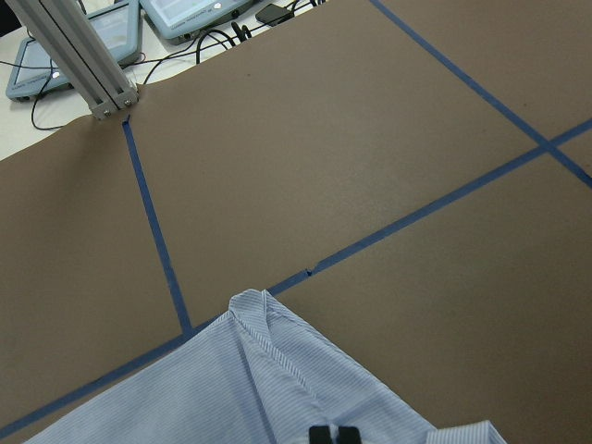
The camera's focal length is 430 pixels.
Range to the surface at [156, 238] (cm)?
47.2
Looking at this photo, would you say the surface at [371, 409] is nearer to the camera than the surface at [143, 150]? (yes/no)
Yes
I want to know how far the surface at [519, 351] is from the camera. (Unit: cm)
32.8
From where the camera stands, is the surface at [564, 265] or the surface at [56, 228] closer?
surface at [564, 265]
